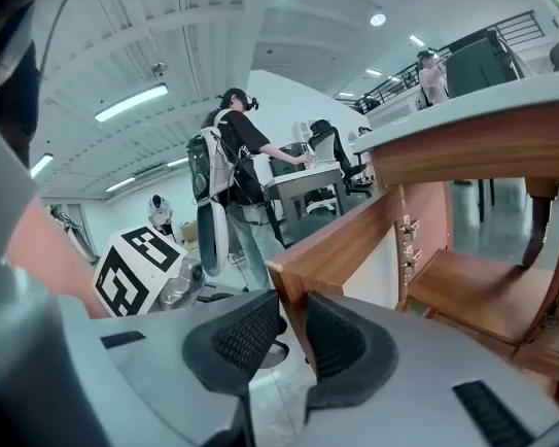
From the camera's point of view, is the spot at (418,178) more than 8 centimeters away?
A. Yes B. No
A
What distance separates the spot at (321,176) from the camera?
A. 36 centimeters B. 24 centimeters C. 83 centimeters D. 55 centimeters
C
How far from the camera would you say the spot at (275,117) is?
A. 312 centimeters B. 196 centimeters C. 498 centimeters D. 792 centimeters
A
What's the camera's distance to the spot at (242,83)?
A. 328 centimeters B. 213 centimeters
B
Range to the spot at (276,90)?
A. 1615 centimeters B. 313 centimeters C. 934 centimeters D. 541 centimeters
B
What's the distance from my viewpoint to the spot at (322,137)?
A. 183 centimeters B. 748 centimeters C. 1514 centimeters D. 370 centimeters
A
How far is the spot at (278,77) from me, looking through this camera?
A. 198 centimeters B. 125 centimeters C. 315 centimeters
C
